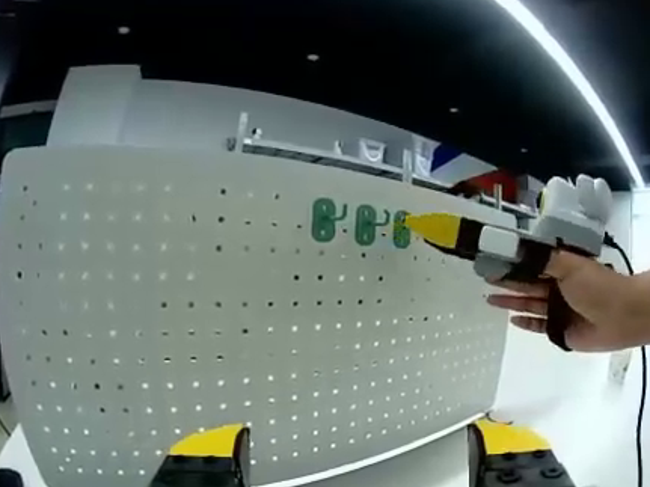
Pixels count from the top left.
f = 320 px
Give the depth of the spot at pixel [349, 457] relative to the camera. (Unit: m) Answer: 0.341
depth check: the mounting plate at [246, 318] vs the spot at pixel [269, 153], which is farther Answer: spot at pixel [269, 153]
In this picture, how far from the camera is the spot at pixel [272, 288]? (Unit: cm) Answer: 30.3
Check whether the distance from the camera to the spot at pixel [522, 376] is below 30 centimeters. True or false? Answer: False
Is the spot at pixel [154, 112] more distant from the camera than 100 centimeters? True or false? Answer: True
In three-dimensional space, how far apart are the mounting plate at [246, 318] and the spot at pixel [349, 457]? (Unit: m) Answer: 0.232
